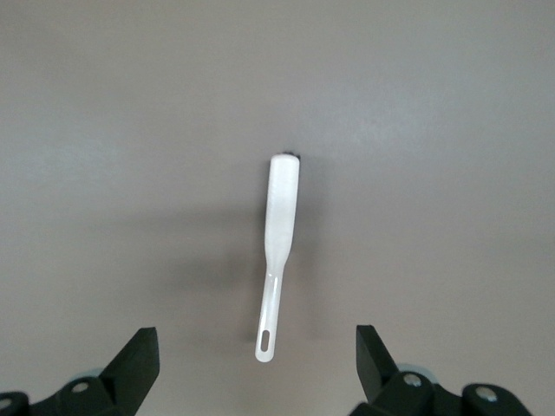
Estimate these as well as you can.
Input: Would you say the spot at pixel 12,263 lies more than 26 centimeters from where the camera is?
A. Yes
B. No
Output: A
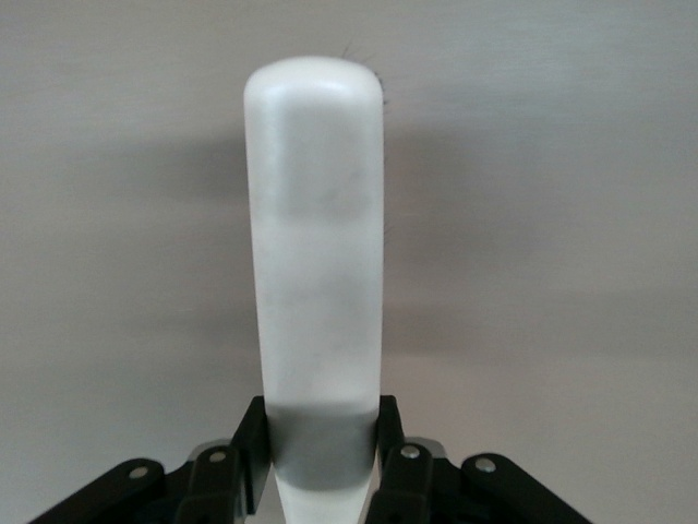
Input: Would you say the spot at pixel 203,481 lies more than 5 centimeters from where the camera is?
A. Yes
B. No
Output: A
